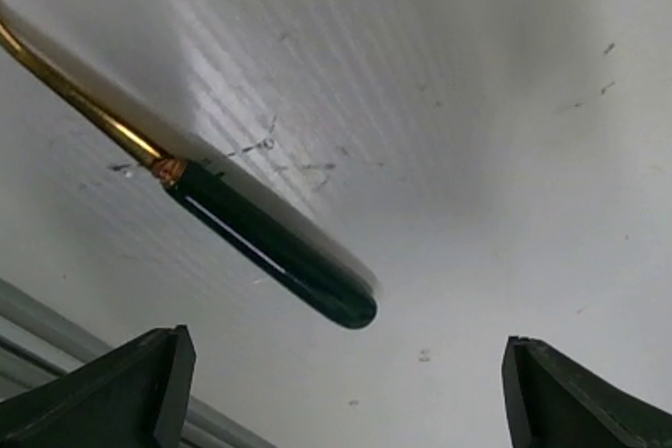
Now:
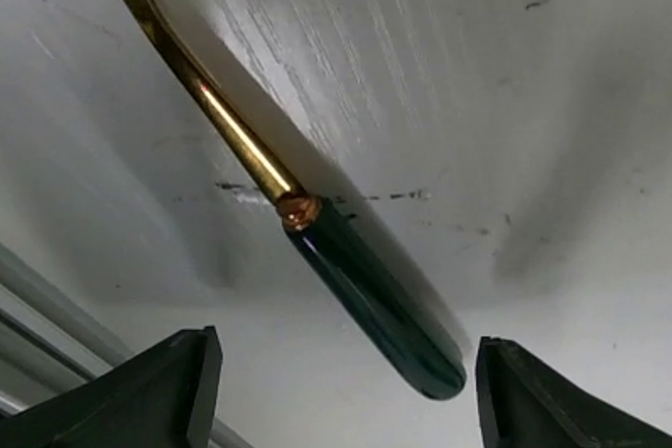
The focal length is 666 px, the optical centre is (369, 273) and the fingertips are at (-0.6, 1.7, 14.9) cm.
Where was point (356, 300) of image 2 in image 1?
[247, 244]
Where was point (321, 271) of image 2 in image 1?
[211, 224]
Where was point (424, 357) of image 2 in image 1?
[326, 288]
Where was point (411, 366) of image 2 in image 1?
[318, 298]
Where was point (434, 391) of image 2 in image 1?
[351, 321]
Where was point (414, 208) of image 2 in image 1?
[266, 157]
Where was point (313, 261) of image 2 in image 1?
[201, 216]
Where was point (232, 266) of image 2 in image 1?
[148, 238]
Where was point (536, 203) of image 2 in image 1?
[361, 133]
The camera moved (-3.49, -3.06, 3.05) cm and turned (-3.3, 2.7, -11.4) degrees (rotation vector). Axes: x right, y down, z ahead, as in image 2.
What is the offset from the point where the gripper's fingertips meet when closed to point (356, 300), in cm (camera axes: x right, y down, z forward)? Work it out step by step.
Same point in image 1: (247, 244)
Lens distortion: small
With the camera's turn undone = (247, 244) rotated by (3.3, -2.7, 11.4) degrees = (226, 178)
Parallax in x = 226 - 356 = -130 px
Pixels from centre = 226 - 369 = -143 px
Depth = (focal length × move right - pixels from centre × move ahead) / parallax = (666 × (-3.49) - (-143) × 3.05) / (-130) = (-2324.34 - (-436.15)) / (-130) = -1888.19 / (-130) = 14.5 cm
Right of the camera = (x - centre x) × depth / focal length = (356 - 369) × 14.5 / 666 = -0.3 cm
Down from the camera = (y - centre y) × depth / focal length = (300 - 273) × 14.5 / 666 = 0.6 cm
From the fingertips = (right, down, depth) - fingertips = (-0.3, 0.6, 14.5) - (-0.6, 1.7, 14.9) = (0.3, -1.1, -0.4) cm
Between the fingers? maybe
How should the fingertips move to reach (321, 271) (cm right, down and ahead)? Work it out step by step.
Same point in image 1: (211, 224)
Lens distortion: small
With the camera's turn undone = (211, 224) rotated by (3.3, -2.7, 11.4) degrees = (193, 151)
Parallax in x = 193 - 321 = -128 px
Pixels from centre = 193 - 369 = -176 px
Depth = (focal length × move right - pixels from centre × move ahead) / parallax = (666 × (-3.49) - (-176) × 3.05) / (-128) = (-2324.34 - (-536.8)) / (-128) = -1787.54 / (-128) = 14.0 cm
Right of the camera = (x - centre x) × depth / focal length = (321 - 369) × 14.0 / 666 = -1.0 cm
Down from the camera = (y - centre y) × depth / focal length = (271 - 273) × 14.0 / 666 = 0.0 cm
From the fingertips = (right, down, depth) - fingertips = (-1.0, 0.0, 14.0) - (-0.6, 1.7, 14.9) = (-0.4, -1.7, -0.9) cm
Between the fingers? no
